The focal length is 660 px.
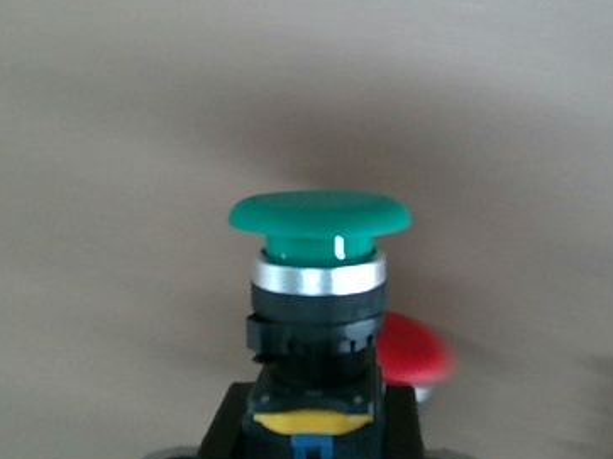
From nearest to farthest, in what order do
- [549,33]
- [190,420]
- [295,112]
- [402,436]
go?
[402,436], [549,33], [295,112], [190,420]

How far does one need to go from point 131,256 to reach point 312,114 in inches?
3.64

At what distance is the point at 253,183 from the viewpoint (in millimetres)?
251

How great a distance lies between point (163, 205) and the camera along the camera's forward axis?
259mm

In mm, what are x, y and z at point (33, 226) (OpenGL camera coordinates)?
(-107, 2, -270)

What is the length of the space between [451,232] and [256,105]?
0.087 metres

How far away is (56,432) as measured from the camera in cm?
29.5

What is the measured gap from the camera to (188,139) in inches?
9.84

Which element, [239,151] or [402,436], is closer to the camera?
[402,436]

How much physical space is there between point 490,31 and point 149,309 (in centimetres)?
17.0

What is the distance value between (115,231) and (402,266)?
11.3cm

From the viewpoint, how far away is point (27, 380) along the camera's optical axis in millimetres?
290

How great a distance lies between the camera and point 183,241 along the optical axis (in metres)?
0.262

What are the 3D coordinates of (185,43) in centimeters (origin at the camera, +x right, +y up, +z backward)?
(-4.4, 6.8, -24.0)

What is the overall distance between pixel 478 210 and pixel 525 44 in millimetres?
62

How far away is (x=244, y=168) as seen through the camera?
25.0 cm

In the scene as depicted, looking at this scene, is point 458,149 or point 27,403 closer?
point 458,149

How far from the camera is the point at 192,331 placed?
0.892ft

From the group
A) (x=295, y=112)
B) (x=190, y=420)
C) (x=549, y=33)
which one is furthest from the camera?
(x=190, y=420)

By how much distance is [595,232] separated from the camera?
23.5 cm

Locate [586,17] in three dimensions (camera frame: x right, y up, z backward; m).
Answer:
(0.097, 0.074, -0.215)

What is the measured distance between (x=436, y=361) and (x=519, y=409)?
0.164ft

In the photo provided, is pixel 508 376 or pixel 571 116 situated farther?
pixel 508 376
